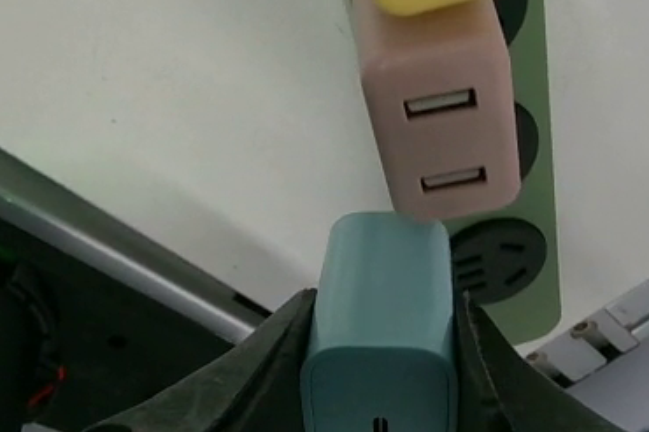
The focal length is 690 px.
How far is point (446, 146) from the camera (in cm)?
12.7
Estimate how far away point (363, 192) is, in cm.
23.5
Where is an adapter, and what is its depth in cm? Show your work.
Pixel: (439, 90)
Edge pixels: (367, 105), (510, 82)
Apparent size = sqrt((510 - 367)^2 + (105 - 82)^2) = 145 px
True size: about 2.5 cm
Depth = focal length * true size / apparent size = 690 * 2.5 / 145 = 11.9 cm
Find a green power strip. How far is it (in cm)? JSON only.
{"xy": [504, 253], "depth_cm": 21.9}
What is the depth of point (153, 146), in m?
0.206
